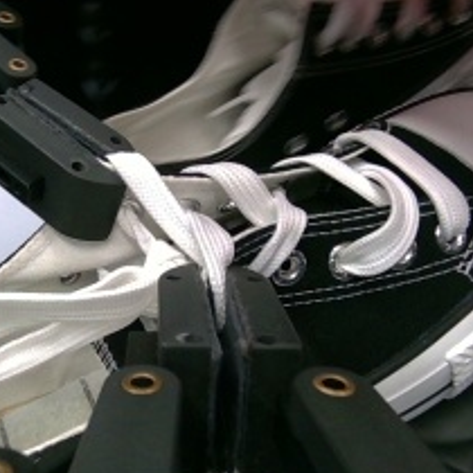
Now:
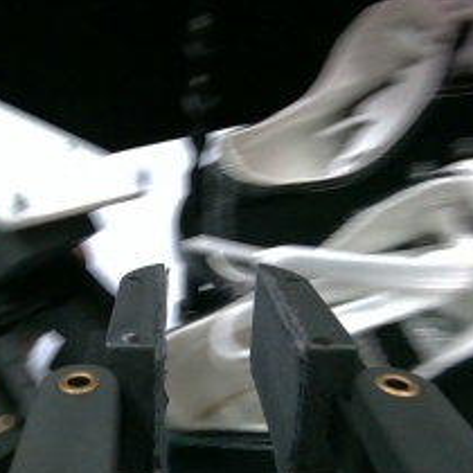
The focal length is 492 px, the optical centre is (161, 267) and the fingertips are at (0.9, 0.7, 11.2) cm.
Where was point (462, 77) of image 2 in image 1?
[331, 55]
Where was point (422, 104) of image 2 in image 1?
[284, 84]
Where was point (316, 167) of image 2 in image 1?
[211, 146]
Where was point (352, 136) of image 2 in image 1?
[240, 115]
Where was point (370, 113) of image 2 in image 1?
[250, 93]
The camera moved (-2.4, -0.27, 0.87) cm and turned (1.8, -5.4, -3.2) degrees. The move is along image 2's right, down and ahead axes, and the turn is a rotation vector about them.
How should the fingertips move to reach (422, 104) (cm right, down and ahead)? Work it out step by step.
Same point in image 1: (284, 84)
Lens distortion: small
Corrected for the turn = (284, 84) rotated by (-1.8, 5.4, 3.2) degrees = (343, 105)
Shift in x = 343 - 422 = -79 px
Pixels from centre = 343 - 161 = 182 px
Depth = (focal length × move right - pixels from centre × move ahead) / shift = (492 × (-2.4) - 182 × 0.87) / (-79) = (-1180.8 - 158.34) / (-79) = -1339.14 / (-79) = 17.0 cm
Right of the camera = (x - centre x) × depth / focal length = (422 - 161) × 17.0 / 492 = 9.0 cm
Down from the camera = (y - centre y) × depth / focal length = (104 - 267) × 17.0 / 492 = -5.6 cm
Offset = (right, down, depth) - fingertips = (9.0, -5.6, 17.0) - (0.9, 0.7, 11.2) = (8.1, -6.3, 5.8) cm
Would the fingertips close on that exact spot? no
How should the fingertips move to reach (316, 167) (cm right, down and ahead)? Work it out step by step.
Same point in image 1: (211, 146)
Lens distortion: small
Corrected for the turn = (211, 146) rotated by (-1.8, 5.4, 3.2) degrees = (264, 165)
Shift in x = 264 - 316 = -52 px
Pixels from centre = 264 - 161 = 103 px
Depth = (focal length × move right - pixels from centre × move ahead) / shift = (492 × (-2.4) - 103 × 0.87) / (-52) = (-1180.8 - 89.61) / (-52) = -1270.41 / (-52) = 24.4 cm
Right of the camera = (x - centre x) × depth / focal length = (316 - 161) × 24.4 / 492 = 7.7 cm
Down from the camera = (y - centre y) × depth / focal length = (167 - 267) × 24.4 / 492 = -5.0 cm
Offset = (right, down, depth) - fingertips = (7.7, -5.0, 24.4) - (0.9, 0.7, 11.2) = (6.8, -5.7, 13.2) cm
Would the fingertips close on that exact spot? no
